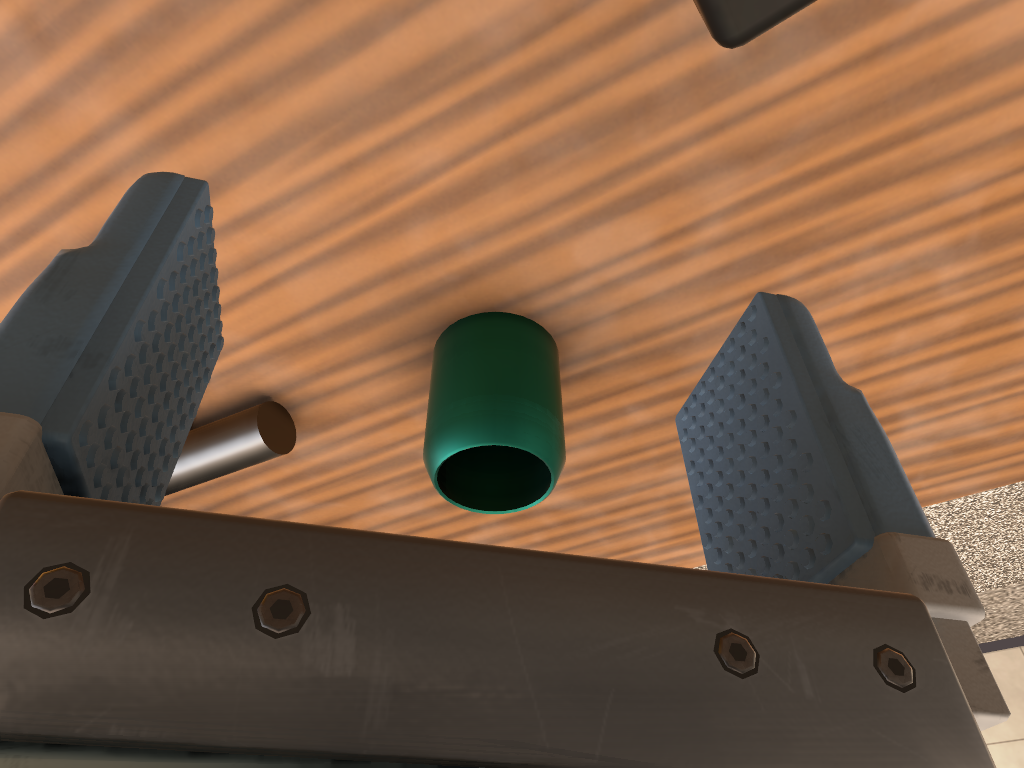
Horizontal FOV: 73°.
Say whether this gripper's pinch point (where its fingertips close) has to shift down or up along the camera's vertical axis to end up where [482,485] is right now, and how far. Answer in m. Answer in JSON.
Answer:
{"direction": "down", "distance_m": 0.058}

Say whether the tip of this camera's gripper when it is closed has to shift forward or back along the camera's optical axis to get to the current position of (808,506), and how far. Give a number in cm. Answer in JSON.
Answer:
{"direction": "back", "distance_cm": 2.9}

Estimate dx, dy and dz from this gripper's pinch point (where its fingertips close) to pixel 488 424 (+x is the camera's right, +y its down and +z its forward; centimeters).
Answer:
(-0.3, 2.8, 13.5)

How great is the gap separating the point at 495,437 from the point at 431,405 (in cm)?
4.1

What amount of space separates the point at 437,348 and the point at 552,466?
0.08m

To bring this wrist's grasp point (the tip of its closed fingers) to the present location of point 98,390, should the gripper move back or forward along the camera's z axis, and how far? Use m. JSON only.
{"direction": "back", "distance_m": 0.052}

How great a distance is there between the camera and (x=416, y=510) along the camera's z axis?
42.6cm

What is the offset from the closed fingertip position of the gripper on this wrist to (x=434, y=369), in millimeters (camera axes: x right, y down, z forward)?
(-29, 6, 176)

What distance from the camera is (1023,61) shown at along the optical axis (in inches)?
9.00

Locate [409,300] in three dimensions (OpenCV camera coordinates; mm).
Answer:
(-45, -37, 303)

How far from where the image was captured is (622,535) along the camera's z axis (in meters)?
0.45

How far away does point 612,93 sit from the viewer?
23.6cm

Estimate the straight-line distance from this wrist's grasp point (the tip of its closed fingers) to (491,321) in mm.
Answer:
174

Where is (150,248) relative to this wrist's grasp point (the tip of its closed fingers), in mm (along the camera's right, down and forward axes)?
(-44, -6, -36)

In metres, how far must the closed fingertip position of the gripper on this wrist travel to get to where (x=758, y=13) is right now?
0.11

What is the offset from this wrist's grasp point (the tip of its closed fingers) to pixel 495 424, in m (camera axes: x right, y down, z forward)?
(0.000, 0.028, 0.135)

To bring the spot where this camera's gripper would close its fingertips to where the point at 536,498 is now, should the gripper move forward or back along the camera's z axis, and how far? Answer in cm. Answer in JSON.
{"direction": "forward", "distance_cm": 16.5}

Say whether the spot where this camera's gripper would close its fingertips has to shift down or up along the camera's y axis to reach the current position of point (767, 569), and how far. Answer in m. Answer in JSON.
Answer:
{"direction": "down", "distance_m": 0.042}

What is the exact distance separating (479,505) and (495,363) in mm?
64

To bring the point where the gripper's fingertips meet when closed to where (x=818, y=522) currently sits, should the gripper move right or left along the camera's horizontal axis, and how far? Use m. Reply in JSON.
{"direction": "right", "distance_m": 0.050}
